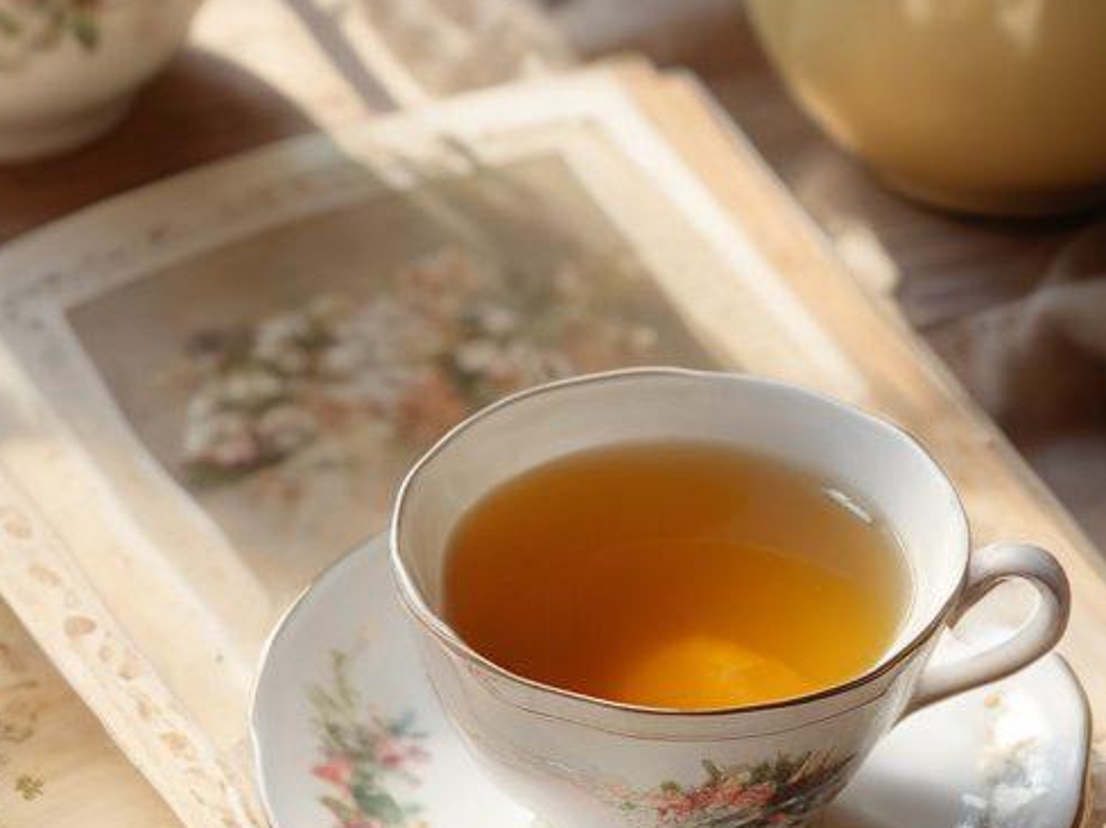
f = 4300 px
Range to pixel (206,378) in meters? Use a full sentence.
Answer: The depth at pixel (206,378) is 0.869m.
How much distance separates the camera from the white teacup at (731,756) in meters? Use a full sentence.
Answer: The white teacup at (731,756) has a depth from the camera of 0.719m.
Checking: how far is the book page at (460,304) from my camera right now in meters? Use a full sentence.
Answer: Looking through the camera, the book page at (460,304) is about 0.890m away.
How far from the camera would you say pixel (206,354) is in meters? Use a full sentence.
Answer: Pixel (206,354) appears at a camera distance of 0.874m.
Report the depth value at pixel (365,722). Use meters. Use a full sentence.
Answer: Pixel (365,722) lies at roughly 0.779m from the camera.
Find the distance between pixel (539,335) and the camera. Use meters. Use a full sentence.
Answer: Looking through the camera, pixel (539,335) is about 0.883m away.
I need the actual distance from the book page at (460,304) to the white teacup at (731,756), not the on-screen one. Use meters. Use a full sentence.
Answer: The distance of the book page at (460,304) from the white teacup at (731,756) is about 0.193m.
